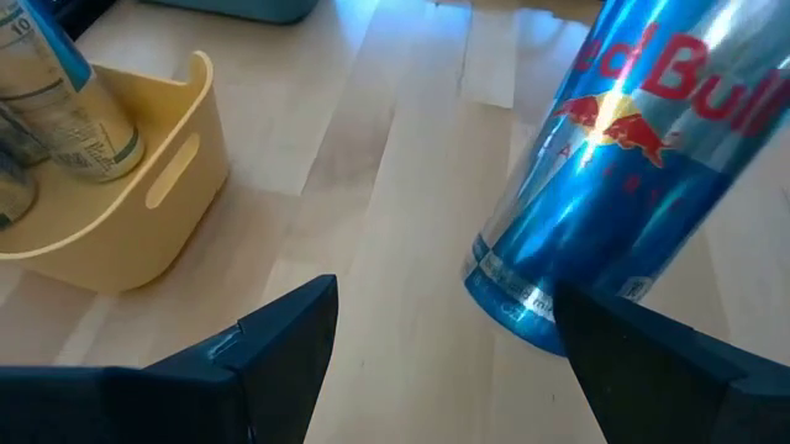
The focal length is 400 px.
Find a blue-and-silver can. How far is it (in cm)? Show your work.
Location: (617, 173)
Edge pixels: (548, 112), (717, 203)
Size in pixels = √((717 − 548)² + (203 − 112)²) = 192 px
True size ≈ 4.6 cm
Depth = focal length × true size / size in pixels = 400 × 4.6 / 192 = 9.6 cm
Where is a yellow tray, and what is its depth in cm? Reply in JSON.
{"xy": [136, 211], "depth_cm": 19.2}
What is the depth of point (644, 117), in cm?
9.0
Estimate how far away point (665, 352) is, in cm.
6.5
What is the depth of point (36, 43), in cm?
19.9
